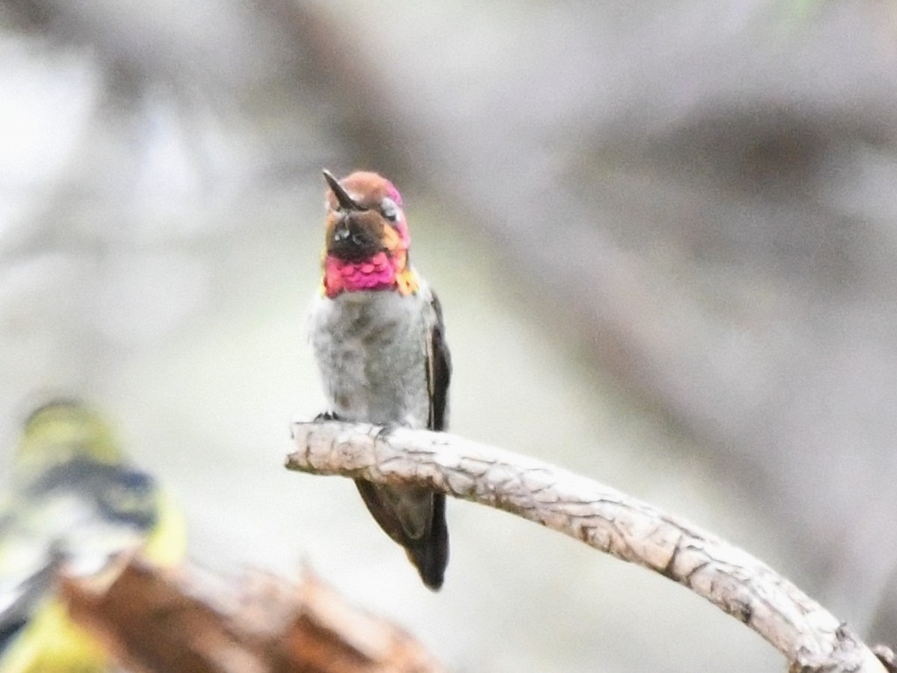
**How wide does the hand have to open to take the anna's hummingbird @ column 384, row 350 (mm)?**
27 millimeters

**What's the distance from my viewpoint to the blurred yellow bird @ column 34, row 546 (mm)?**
386 millimeters

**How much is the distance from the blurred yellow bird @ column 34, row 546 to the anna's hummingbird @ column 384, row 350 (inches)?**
3.4 inches

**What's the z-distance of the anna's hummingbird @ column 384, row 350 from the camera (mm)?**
380 millimeters

